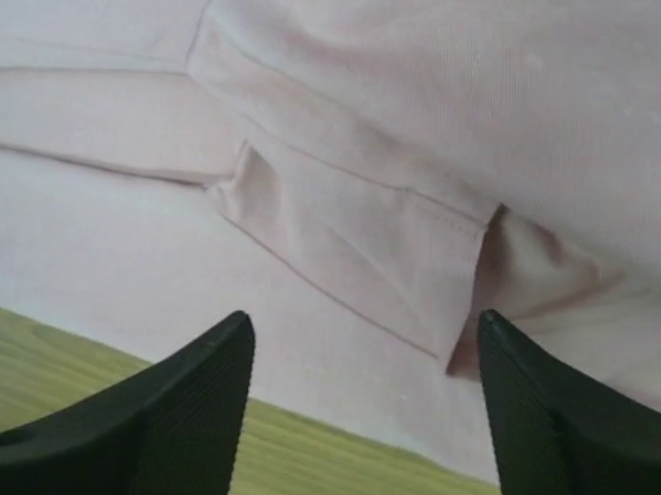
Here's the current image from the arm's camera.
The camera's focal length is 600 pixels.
Operator: From this vantage point, how far off is the folded sleeve located at (352, 233)?
Robot: 21.9cm
Operator: Measure how far the surface at (645, 343) and the folded sleeve located at (352, 233) are from each other.
Robot: 10.6cm
Operator: Work out how far the surface at (143, 483) is from the camera's viewpoint.
Robot: 8.5cm
Operator: Tell me which of the surface at (495, 332) and the surface at (229, 212) sits nearer to the lens.
Robot: the surface at (495, 332)
Operator: From where this photo was taken, how far away is the surface at (379, 294)?
Robot: 22.3cm
